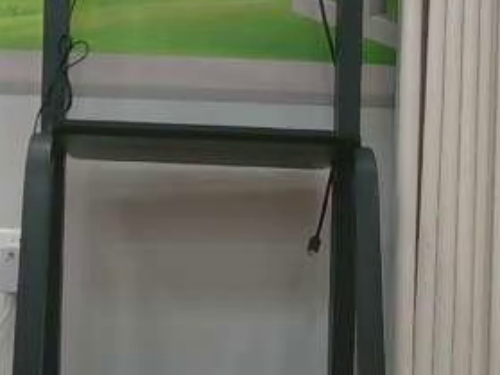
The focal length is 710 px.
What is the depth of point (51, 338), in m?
1.232
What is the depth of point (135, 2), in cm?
135.9
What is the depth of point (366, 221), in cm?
114.6
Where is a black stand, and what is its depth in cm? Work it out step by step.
Location: (113, 140)
Edge pixels: (29, 149), (368, 149)
Span in pixels = 368 - 29 = 339 px
Real span ≈ 54.4 cm
Depth = focal length * real span / span in pixels = 710 * 54.4 / 339 = 113.9 cm
